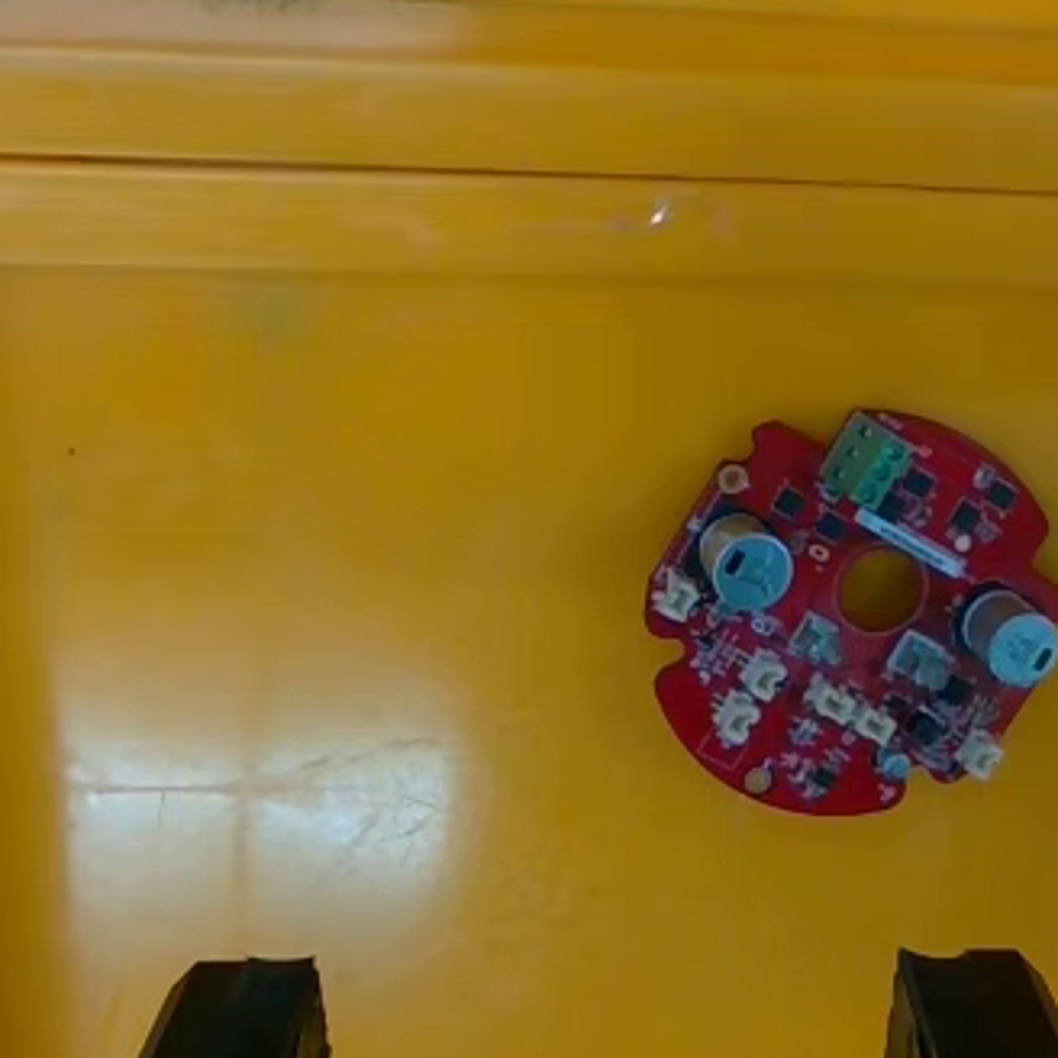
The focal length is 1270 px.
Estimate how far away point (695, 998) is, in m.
0.32
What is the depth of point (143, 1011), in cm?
31.0
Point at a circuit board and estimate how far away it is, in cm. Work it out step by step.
Location: (769, 675)
Edge pixels: (750, 795), (959, 436)
Size in pixels = √((959 - 750)² + (795 - 436)²) = 415 px
Actual size ≈ 9.1 cm
Distance = focal length × actual size / size in pixels = 1270 × 9.1 / 415 = 27.8 cm
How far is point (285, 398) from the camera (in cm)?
25.6
